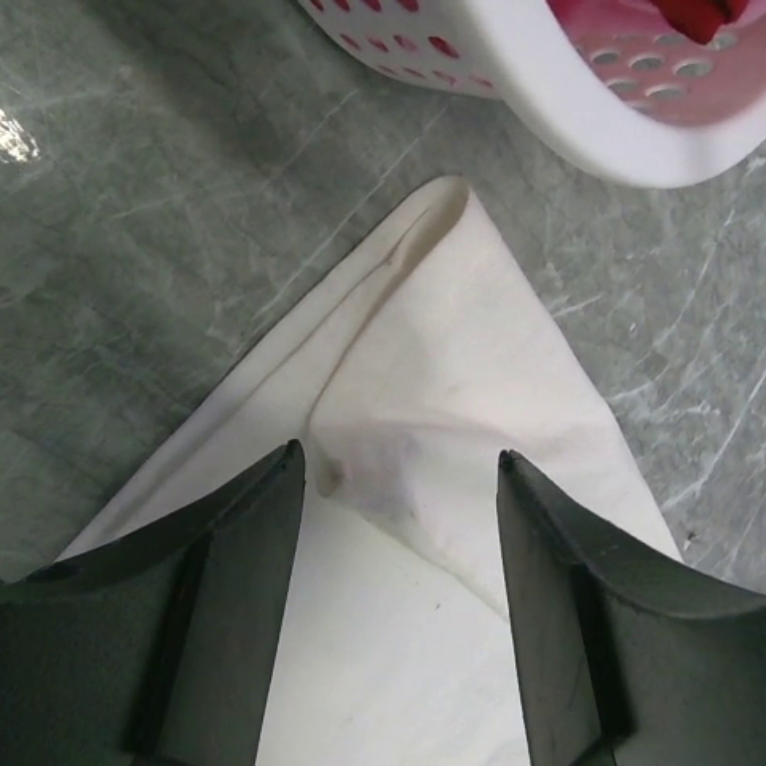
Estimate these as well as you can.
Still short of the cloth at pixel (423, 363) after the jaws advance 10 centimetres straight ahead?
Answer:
no
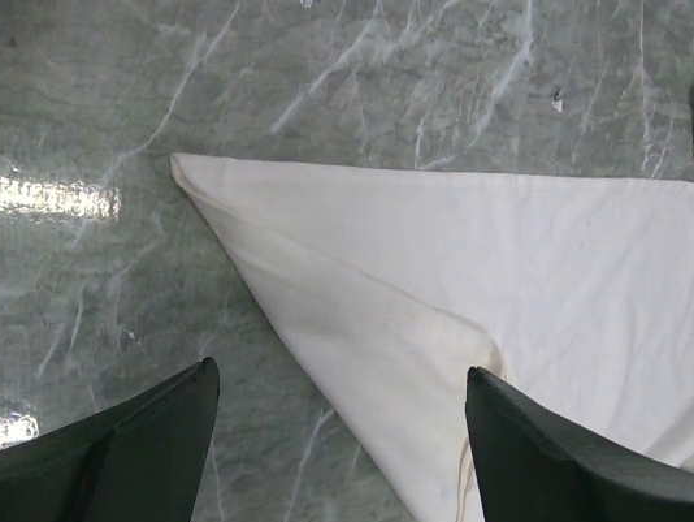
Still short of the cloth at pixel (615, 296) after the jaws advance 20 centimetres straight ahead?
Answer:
no
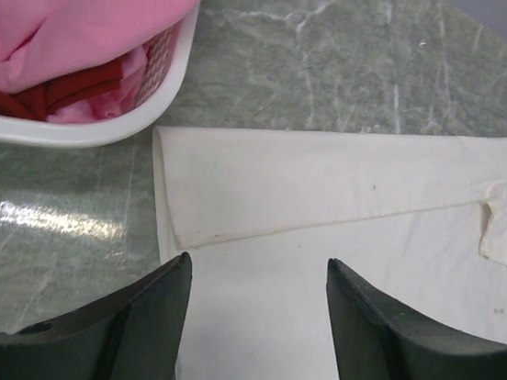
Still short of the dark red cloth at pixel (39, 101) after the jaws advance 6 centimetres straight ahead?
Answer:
yes
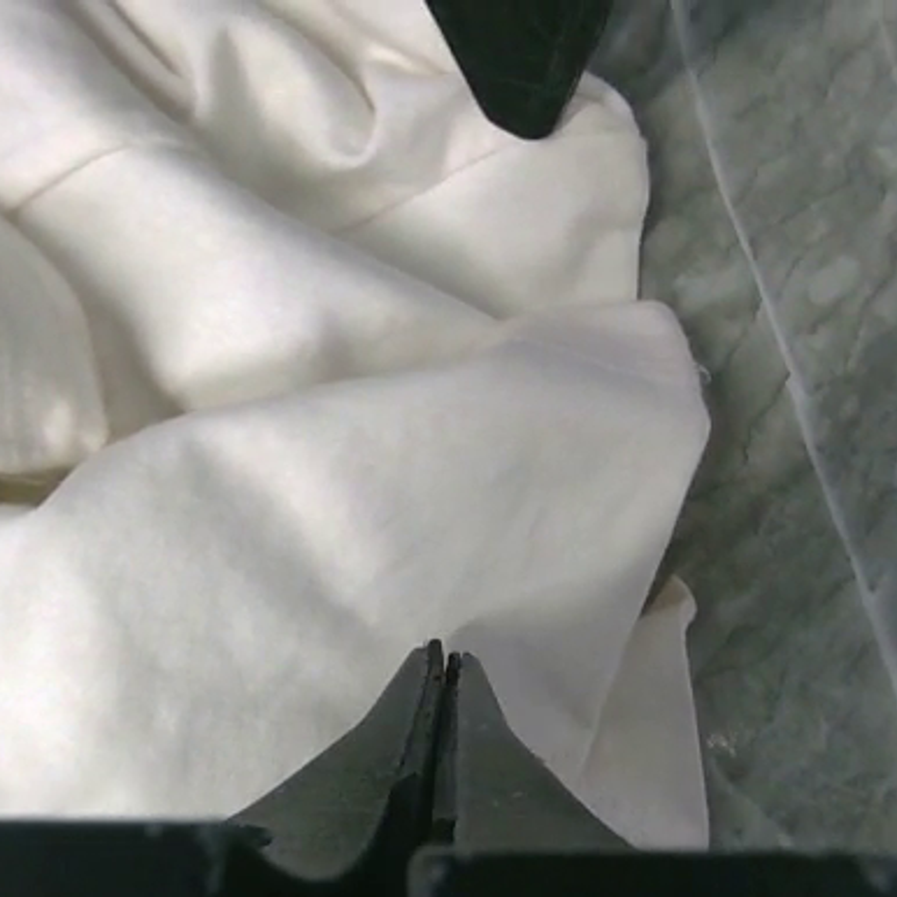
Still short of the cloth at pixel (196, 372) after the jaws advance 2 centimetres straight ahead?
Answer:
yes
